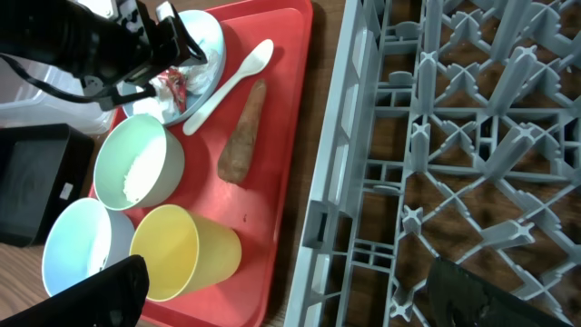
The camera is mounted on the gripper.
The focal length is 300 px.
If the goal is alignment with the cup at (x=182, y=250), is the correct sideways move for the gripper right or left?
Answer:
left
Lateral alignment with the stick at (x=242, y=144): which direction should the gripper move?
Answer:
left
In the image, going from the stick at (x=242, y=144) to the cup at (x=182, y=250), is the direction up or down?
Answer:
down
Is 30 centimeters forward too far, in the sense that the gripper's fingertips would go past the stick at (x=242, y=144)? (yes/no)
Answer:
Yes.
